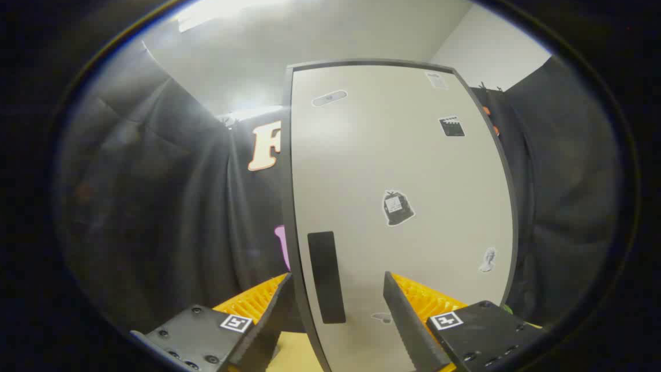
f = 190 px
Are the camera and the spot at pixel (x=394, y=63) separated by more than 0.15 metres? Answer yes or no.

Yes

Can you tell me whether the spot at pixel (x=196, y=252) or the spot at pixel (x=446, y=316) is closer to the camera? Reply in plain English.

Of the spot at pixel (x=446, y=316) and the spot at pixel (x=196, y=252), the one nearer the lens is the spot at pixel (x=446, y=316).

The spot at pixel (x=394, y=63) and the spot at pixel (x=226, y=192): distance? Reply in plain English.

Straight-line distance, the spot at pixel (x=394, y=63) to the spot at pixel (x=226, y=192): 0.975 metres.

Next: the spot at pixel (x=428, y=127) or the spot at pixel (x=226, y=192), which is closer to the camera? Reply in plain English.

When the spot at pixel (x=428, y=127) and the spot at pixel (x=226, y=192) are compared by distance to the camera, the closer is the spot at pixel (x=428, y=127).

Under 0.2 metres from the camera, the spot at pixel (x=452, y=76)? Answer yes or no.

No

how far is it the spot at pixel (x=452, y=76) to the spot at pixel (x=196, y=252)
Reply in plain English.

As the crow flies, the spot at pixel (x=452, y=76) to the spot at pixel (x=196, y=252) is 1.087 metres.

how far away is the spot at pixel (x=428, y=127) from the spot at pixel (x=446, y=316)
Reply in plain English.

Going straight from the spot at pixel (x=446, y=316) to the spot at pixel (x=428, y=127) covers 0.284 metres.

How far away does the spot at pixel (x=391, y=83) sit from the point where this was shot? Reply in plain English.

The camera is separated from the spot at pixel (x=391, y=83) by 0.287 metres.

